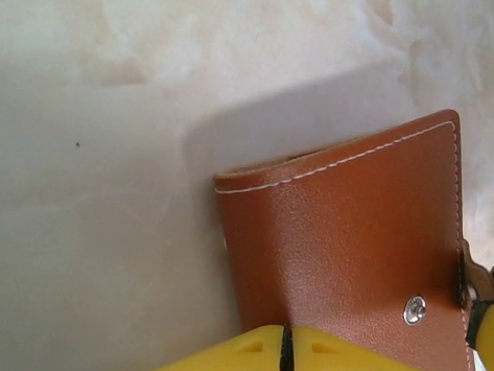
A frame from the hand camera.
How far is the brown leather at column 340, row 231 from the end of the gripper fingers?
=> 2.9 centimetres.
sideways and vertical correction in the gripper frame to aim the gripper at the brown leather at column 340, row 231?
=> Right 1.2 centimetres, up 2.2 centimetres.
